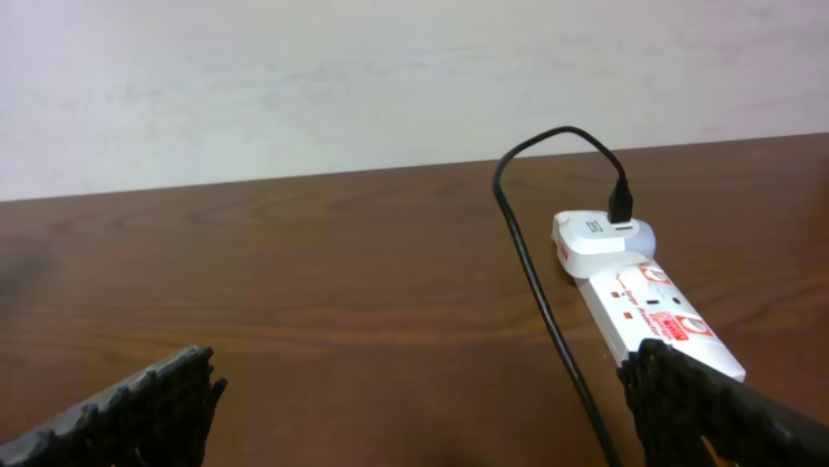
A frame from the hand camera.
Sweeping sideways from the photo's centre, which direction gets you to the edge without ever passing the white socket at (654,305), right or left?
Left.
Which side of the image has the round white plug at (602,236) in it, right or left?
Right.
